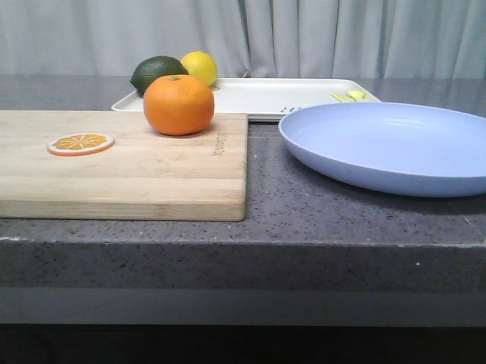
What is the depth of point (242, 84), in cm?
71.8
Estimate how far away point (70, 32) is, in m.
0.80
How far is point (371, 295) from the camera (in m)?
0.28
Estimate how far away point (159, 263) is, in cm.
25.0
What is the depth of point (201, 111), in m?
0.38
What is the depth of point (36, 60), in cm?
82.3
